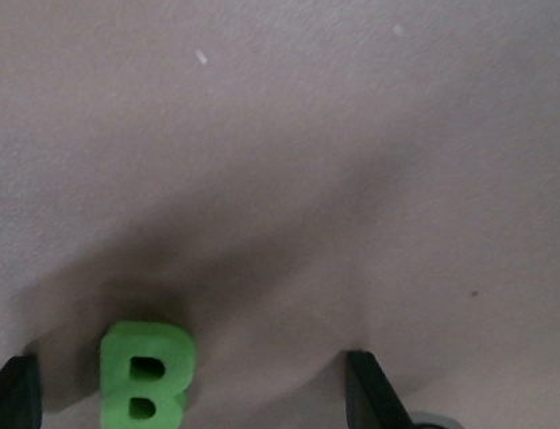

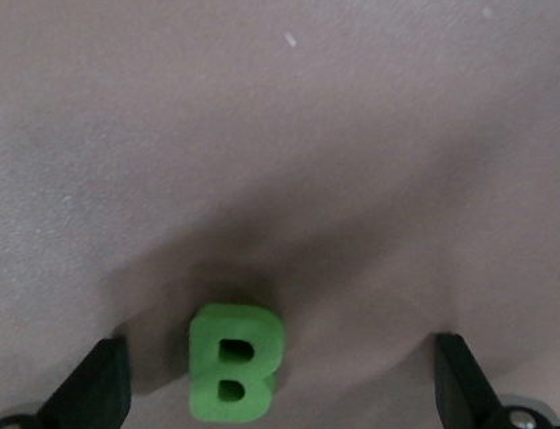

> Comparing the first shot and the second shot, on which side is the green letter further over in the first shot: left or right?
Left
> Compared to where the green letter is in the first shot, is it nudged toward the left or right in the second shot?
Right
